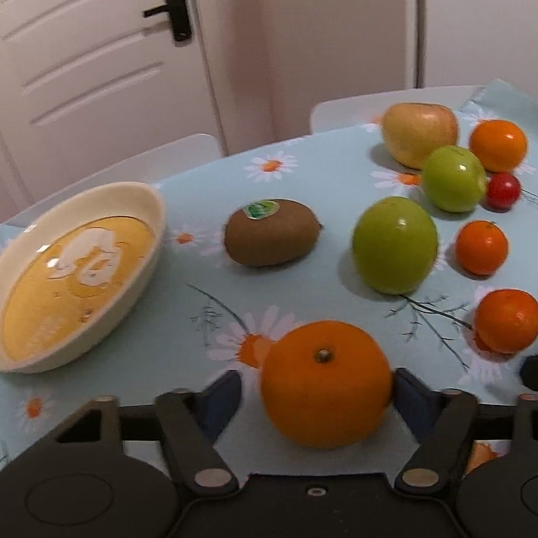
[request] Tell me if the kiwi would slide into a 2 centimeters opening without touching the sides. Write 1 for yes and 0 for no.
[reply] 0
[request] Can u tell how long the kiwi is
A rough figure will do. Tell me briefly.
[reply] Around 6 centimeters long.
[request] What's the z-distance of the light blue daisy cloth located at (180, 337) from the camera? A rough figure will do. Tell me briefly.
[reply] Roughly 20 centimeters from the viewpoint.
